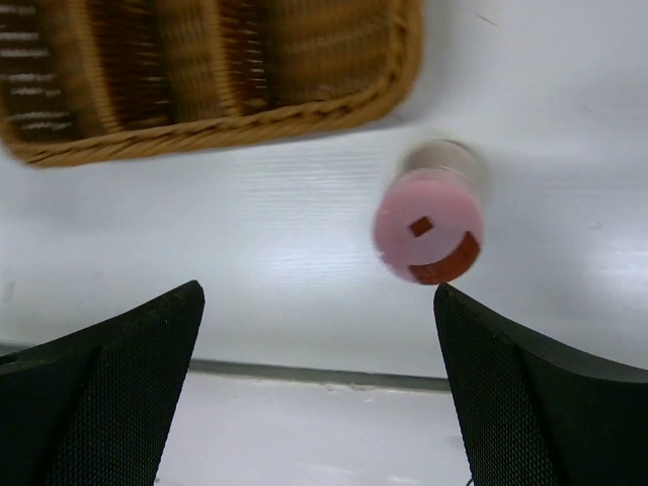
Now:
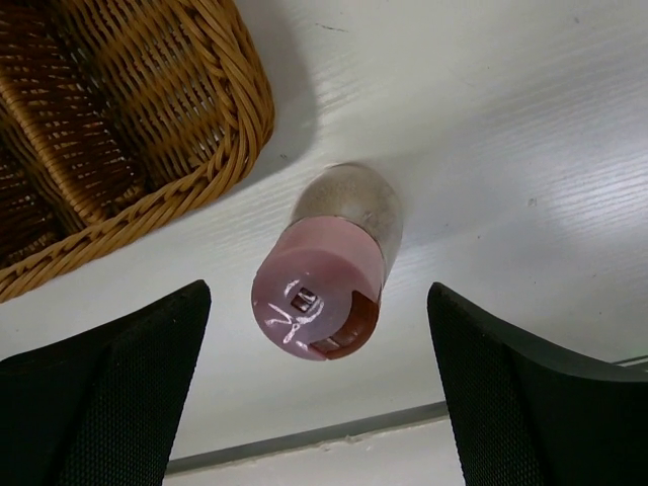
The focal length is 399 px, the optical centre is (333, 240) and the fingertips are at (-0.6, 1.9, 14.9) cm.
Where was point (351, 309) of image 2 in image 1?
[459, 246]
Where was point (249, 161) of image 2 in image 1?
[393, 107]
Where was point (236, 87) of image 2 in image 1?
[412, 39]
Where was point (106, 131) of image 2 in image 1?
[258, 42]
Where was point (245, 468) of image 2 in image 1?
[249, 384]
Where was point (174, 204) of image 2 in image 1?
[309, 121]
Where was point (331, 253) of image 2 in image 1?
[463, 193]
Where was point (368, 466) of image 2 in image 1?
[362, 415]
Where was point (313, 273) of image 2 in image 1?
[441, 204]
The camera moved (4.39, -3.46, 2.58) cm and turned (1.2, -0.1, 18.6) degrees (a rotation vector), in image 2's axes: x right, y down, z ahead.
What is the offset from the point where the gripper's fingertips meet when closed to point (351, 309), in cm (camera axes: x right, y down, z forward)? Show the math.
Same point in image 1: (459, 246)
Lens distortion: small
Corrected for the turn = (459, 246) rotated by (-1.2, 0.1, -18.6) degrees = (456, 214)
Shift in x = 456 - 351 = 105 px
Pixels from centre = 456 - 333 = 123 px
Depth = (focal length × move right - pixels from centre × move ahead) / shift = (399 × 4.39 - 123 × 2.58) / 105 = (1751.61 - 317.34) / 105 = 1434.27 / 105 = 13.7 cm
Right of the camera = (x - centre x) × depth / focal length = (351 - 333) × 13.7 / 399 = 0.6 cm
Down from the camera = (y - centre y) × depth / focal length = (309 - 240) × 13.7 / 399 = 2.4 cm
Offset = (right, down, depth) - fingertips = (0.6, 2.4, 13.7) - (-0.6, 1.9, 14.9) = (1.2, 0.5, -1.2) cm
Between the fingers? yes
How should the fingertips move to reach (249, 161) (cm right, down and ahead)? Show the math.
Same point in image 1: (393, 107)
Lens distortion: small
Corrected for the turn = (393, 107) rotated by (-1.2, 0.1, -18.6) degrees = (349, 104)
Shift in x = 349 - 249 = 100 px
Pixels from centre = 349 - 333 = 16 px
Depth = (focal length × move right - pixels from centre × move ahead) / shift = (399 × 4.39 - 16 × 2.58) / 100 = (1751.61 - 41.28) / 100 = 1710.33 / 100 = 17.1 cm
Right of the camera = (x - centre x) × depth / focal length = (249 - 333) × 17.1 / 399 = -3.6 cm
Down from the camera = (y - centre y) × depth / focal length = (161 - 240) × 17.1 / 399 = -3.4 cm
Offset = (right, down, depth) - fingertips = (-3.6, -3.4, 17.1) - (-0.6, 1.9, 14.9) = (-3.0, -5.3, 2.2) cm
Between the fingers? no
